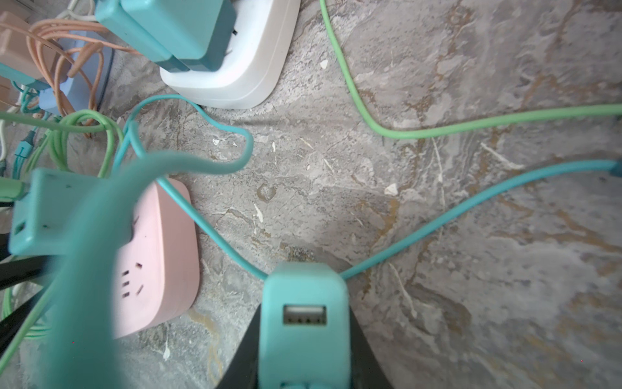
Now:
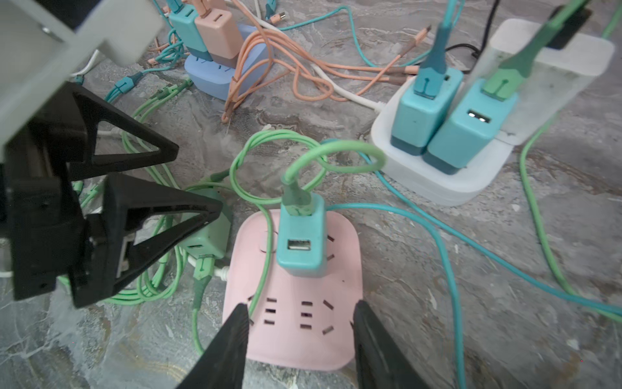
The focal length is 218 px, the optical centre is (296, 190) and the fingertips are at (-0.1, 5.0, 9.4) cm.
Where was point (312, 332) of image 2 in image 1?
[130, 297]
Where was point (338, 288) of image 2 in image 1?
[142, 245]
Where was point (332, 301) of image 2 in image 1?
[140, 260]
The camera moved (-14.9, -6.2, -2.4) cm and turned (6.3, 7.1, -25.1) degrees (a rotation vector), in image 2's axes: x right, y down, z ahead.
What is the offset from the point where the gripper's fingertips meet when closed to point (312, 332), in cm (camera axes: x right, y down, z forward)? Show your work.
Match in image 1: (130, 297)
Lens distortion: small
Without the rotation = (130, 297) rotated by (-6.3, -7.1, 25.1) degrees = (31, 240)
Disparity in x = 31 − 312 = -281 px
Pixels from centre = 31 − 296 = -265 px
Depth = (focal length × move right − pixels from centre × move ahead) / disparity = (218 × (-14.9) − (-265) × (-2.4)) / (-281) = (-3248.2 − 636) / (-281) = -3884.2 / (-281) = 13.8 cm
Right of the camera ≈ 1.1 cm
Down from the camera ≈ 8.5 cm
Offset = (right, down, depth) − fingertips = (1.1, 8.5, 13.8) − (-0.1, 5.0, 9.4) = (1.2, 3.5, 4.4) cm
Between the fingers? no
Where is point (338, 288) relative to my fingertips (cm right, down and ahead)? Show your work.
Match in image 1: (142, 245)
Lens distortion: small
Without the rotation = (142, 245) rotated by (-6.3, -7.1, 25.1) degrees = (79, 191)
Disparity in x = 79 − 338 = -259 px
Pixels from centre = 79 − 296 = -217 px
Depth = (focal length × move right − pixels from centre × move ahead) / disparity = (218 × (-14.9) − (-217) × (-2.4)) / (-259) = (-3248.2 − 520.8) / (-259) = -3769 / (-259) = 14.6 cm
Right of the camera ≈ 2.8 cm
Down from the camera ≈ 6.2 cm
Offset = (right, down, depth) − fingertips = (2.8, 6.2, 14.6) − (-0.1, 5.0, 9.4) = (2.9, 1.2, 5.2) cm
Between the fingers? no
